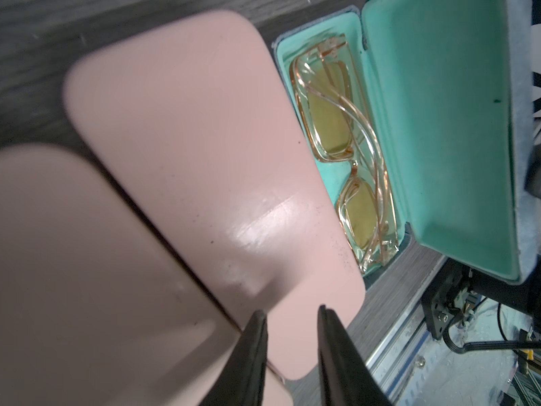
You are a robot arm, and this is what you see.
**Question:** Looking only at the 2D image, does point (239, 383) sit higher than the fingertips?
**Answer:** No.

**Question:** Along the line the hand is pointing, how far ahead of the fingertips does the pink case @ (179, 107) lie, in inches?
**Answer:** The pink case @ (179, 107) is 0.5 inches ahead.

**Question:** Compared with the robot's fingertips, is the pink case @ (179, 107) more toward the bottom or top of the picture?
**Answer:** The pink case @ (179, 107) is closer to the top edge than the robot's fingertips.

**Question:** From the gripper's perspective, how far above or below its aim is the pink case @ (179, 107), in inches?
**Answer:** I'd say 3.1 inches up.

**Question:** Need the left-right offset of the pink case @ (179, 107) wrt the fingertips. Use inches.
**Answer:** Around 1.4 inches to the left.

